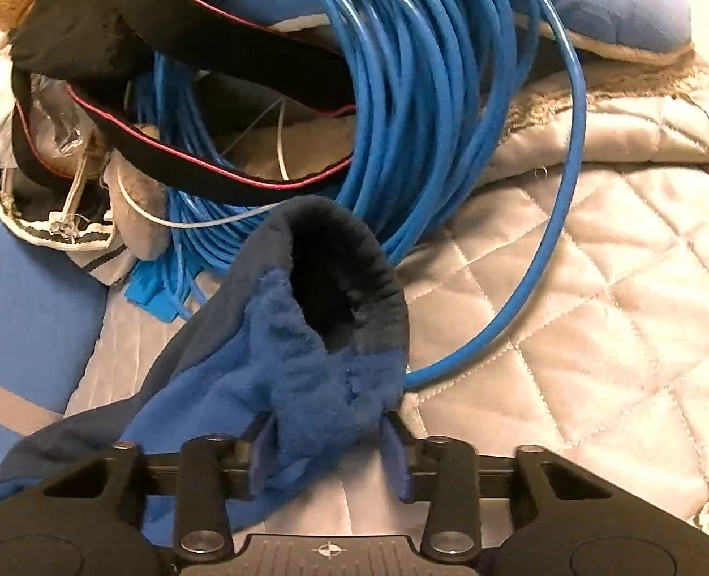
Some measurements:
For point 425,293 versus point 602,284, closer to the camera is point 602,284.
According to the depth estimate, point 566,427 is 0.124 m from the camera.
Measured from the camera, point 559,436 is 0.124 m away.
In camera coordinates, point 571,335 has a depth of 0.140 m.
